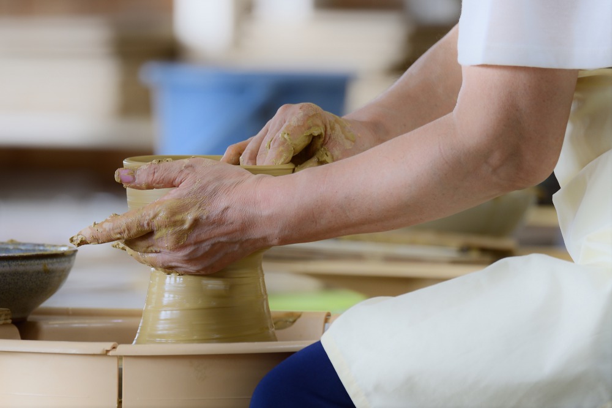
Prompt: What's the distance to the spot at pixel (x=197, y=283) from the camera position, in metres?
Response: 0.920

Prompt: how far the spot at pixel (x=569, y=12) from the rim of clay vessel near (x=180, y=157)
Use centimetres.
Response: 37.5

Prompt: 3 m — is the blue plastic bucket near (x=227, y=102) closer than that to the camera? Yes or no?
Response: Yes.

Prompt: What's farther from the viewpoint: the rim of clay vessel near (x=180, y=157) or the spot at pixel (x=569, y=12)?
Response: rim of clay vessel near (x=180, y=157)

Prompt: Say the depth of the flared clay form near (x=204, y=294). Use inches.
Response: 36.4

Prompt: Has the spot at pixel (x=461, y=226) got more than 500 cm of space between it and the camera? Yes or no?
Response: No.

